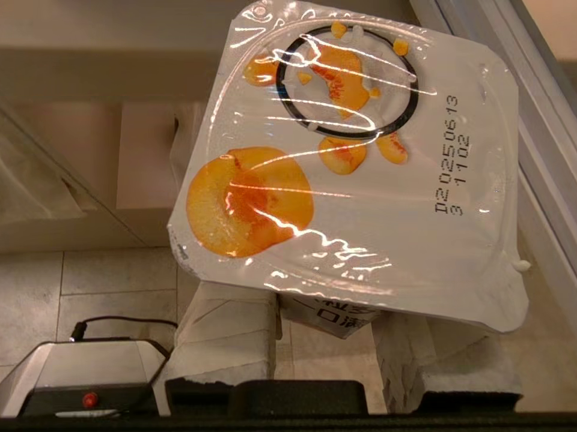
- How far does the spot at pixel [123, 303] lie from the point of view of this shot? Roughly is fine.
- 1.14 metres.
- What's the range from the camera to the spot at pixel [20, 260]? Roughly is fine.
- 1.13 metres.
- i need the depth for the spot at pixel [77, 200]
Roughly is fine.
- 0.78 metres.
- What is the distance between the camera and the spot at pixel [16, 33]? Roughly is fine.
- 0.32 metres.
- Say the depth of the spot at pixel [78, 133]. Roughly is fine.
- 0.61 metres.
- Depth to the spot at pixel [68, 74], please. Roughly is fine.
- 0.36 metres.
- Quick check: how far is the spot at pixel [68, 74] from the spot at pixel [16, 33]? Roughly is fine.
- 0.05 metres.
